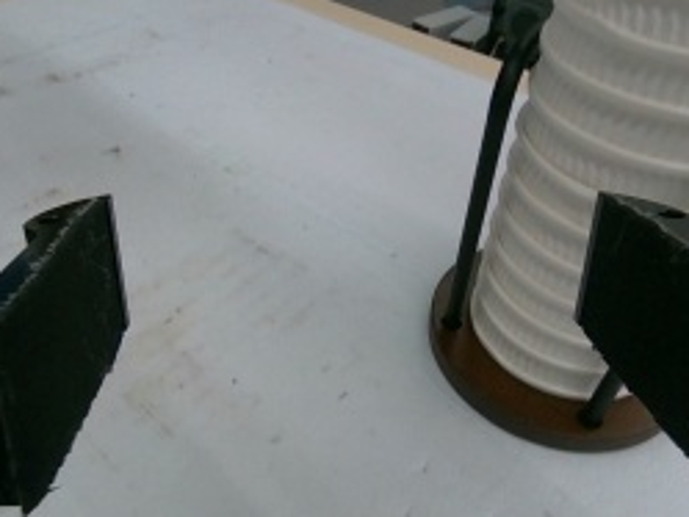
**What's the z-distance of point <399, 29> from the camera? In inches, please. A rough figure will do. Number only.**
20

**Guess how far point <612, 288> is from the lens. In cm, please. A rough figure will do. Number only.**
11

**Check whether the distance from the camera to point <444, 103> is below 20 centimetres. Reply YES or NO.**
NO.

